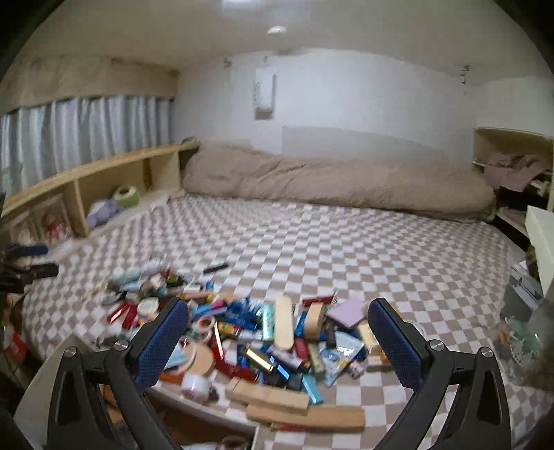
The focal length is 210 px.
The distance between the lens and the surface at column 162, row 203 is 999 mm.
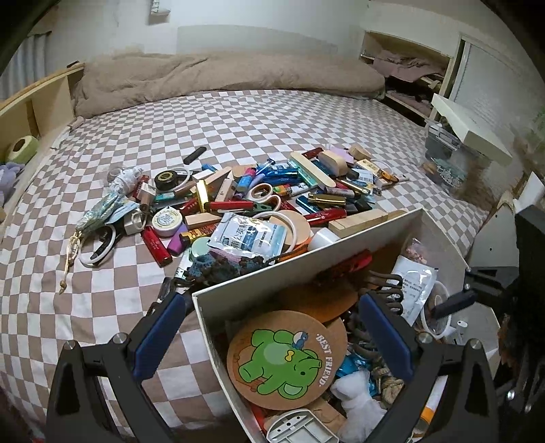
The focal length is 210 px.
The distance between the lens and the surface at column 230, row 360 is 155 mm.
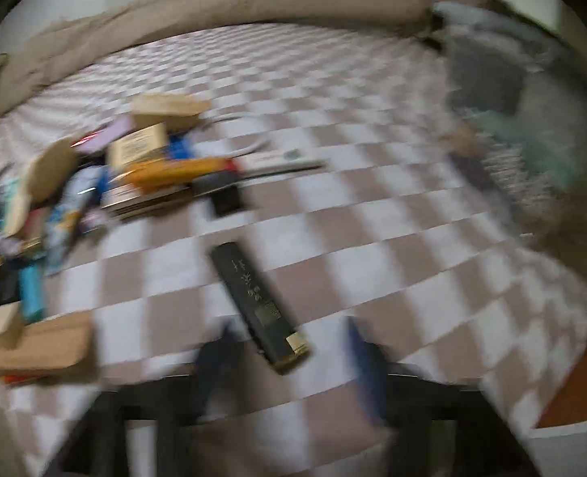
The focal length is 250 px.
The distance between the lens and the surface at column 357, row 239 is 168 mm.
